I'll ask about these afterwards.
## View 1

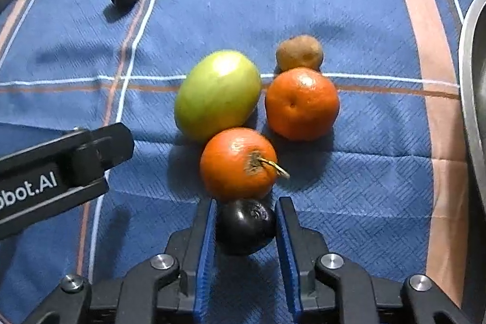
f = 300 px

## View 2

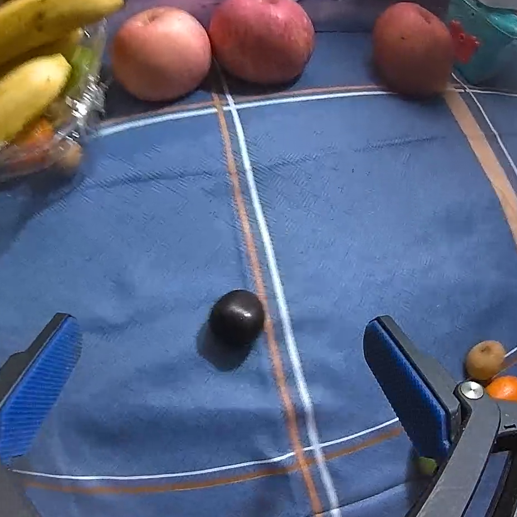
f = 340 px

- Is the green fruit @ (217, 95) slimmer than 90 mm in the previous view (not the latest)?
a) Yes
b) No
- a)
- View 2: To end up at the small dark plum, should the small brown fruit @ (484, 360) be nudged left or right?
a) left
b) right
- a)
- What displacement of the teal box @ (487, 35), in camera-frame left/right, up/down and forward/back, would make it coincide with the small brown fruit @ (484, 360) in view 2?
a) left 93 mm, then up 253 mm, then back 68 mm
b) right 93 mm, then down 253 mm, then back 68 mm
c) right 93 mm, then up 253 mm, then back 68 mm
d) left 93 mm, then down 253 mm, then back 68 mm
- d)
